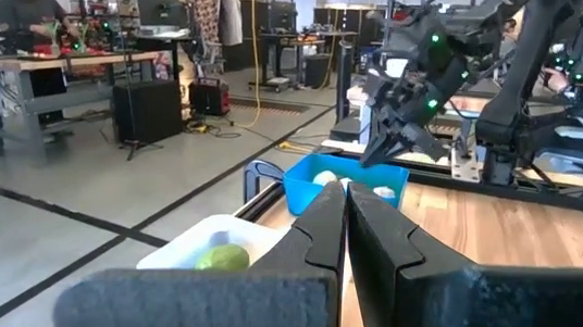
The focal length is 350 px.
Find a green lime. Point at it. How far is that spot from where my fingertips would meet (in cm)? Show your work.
Where the fingertips would meet: pixel (348, 200), depth ≈ 11.0 cm
Green lime: pixel (227, 256), depth ≈ 39.6 cm
Ahead = object depth − fingertip depth = 39.6 − 11.0 = 28.6 cm
Right of the fingertips ≈ -10.9 cm
Down from the fingertips ≈ 11.4 cm
Total distance = √(ahead² + right² + down²) = √(28.6² + (-10.9)² + 11.4²) = 32.7 cm
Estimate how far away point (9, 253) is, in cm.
181.6
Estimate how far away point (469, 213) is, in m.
0.59
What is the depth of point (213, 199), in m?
2.46
